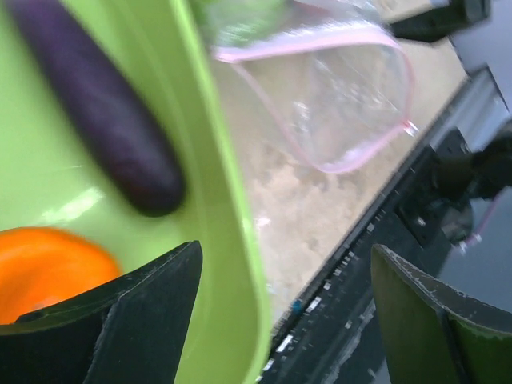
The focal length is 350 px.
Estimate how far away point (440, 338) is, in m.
0.074
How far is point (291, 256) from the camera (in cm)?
33.2
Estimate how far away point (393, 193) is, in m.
0.427
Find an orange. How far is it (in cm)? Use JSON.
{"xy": [30, 268], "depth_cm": 17.9}
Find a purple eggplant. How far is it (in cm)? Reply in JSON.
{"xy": [99, 112], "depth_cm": 21.0}
